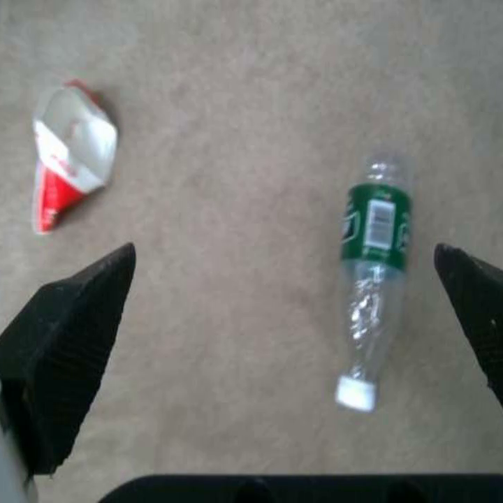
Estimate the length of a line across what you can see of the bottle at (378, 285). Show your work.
Physical size ~ 5.1 cm
Endpoints: (344, 281), (404, 288)
Apparent size = sqrt((404 - 344)**2 + (288 - 281)**2) = 60 px
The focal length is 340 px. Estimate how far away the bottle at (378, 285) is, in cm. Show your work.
Distance = focal length * physical size / apparent size = 340 * 5.1 / 60 = 28.9 cm
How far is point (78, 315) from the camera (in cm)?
8.6
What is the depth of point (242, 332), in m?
0.367
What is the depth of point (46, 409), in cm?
7.4
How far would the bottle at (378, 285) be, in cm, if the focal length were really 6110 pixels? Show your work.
Distance = focal length * physical size / apparent size = 6110 * 5.1 / 60 = 519.3 cm
